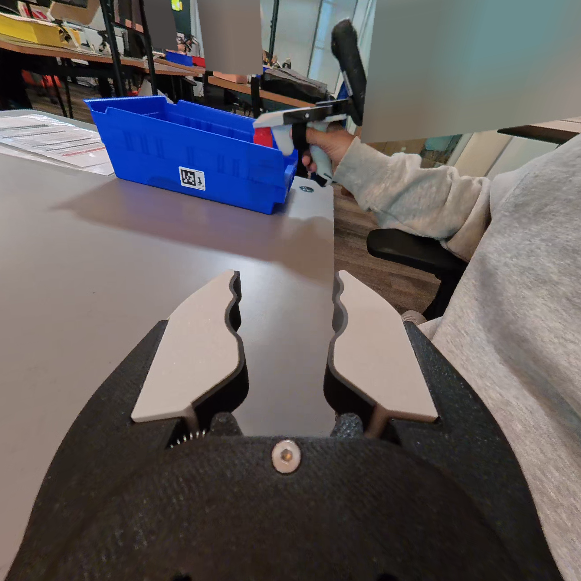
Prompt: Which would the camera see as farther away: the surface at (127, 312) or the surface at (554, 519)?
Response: The surface at (127, 312).

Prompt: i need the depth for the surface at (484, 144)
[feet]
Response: 8.9ft.

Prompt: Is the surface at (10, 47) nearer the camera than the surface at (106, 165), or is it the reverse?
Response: The surface at (106, 165).

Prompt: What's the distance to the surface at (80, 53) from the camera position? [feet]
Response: 5.7ft.

